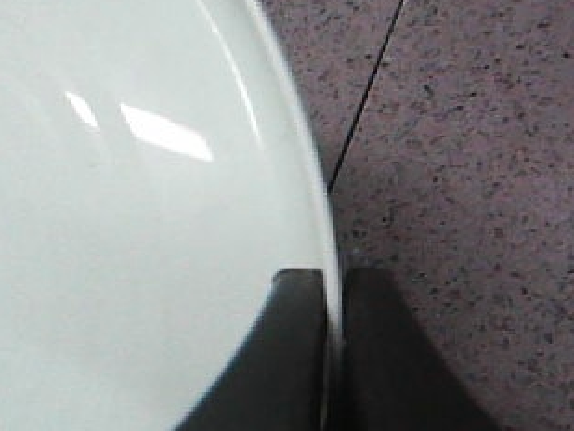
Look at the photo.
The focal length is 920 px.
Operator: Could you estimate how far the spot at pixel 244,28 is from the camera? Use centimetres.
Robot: 13.7 cm
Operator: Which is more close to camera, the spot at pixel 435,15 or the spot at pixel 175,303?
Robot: the spot at pixel 175,303
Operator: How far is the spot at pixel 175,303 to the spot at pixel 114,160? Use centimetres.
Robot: 2.4 cm
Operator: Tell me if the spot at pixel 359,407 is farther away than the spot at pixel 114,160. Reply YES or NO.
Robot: NO
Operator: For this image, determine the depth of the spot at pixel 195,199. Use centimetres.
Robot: 14.2 cm
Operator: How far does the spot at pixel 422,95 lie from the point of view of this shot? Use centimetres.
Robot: 29.9 cm
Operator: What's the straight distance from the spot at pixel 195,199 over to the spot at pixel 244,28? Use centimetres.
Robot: 2.7 cm
